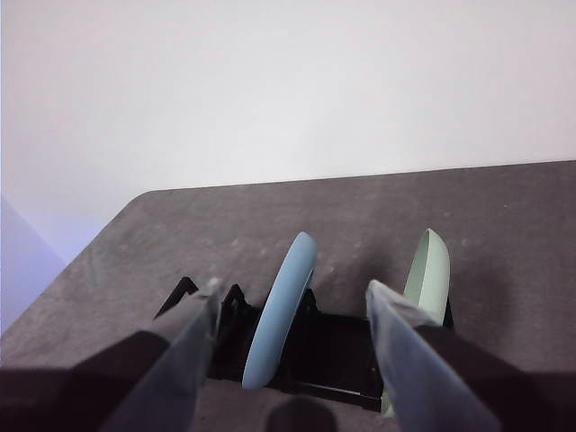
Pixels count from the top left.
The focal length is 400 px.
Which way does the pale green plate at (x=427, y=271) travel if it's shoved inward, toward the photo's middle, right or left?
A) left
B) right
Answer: A) left
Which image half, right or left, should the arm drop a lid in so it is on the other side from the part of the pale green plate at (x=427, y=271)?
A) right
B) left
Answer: B) left
